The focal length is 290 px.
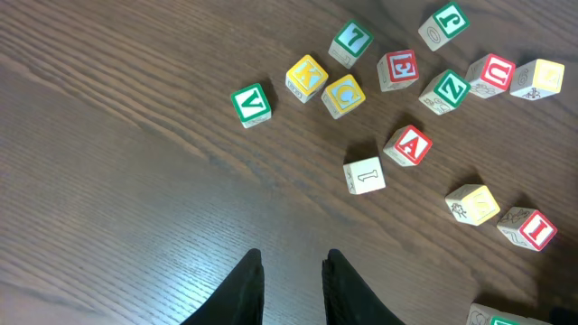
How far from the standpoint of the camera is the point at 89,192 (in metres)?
0.292

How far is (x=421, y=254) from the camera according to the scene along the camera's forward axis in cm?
30.6

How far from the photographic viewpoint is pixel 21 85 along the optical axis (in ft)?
0.966

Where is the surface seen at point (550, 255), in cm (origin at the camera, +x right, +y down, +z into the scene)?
(28.0, 9.9, 31.4)

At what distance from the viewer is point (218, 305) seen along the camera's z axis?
0.062 m

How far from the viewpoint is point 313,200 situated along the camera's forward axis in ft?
0.996

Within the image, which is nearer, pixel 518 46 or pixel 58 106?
pixel 58 106

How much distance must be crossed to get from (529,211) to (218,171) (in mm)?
315

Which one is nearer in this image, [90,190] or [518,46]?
[90,190]

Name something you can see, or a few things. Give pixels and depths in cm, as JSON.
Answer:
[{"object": "loose blocks", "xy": [409, 145], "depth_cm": 28.1}]

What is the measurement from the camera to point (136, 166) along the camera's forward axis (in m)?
0.296

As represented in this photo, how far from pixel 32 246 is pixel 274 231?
238 millimetres

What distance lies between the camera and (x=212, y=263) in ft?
0.967

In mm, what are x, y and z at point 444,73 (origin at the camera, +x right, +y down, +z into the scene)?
(154, -90, 291)

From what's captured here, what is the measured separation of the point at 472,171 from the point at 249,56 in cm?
26.9

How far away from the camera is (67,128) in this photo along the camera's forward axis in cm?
29.4

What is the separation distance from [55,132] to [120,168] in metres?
0.075
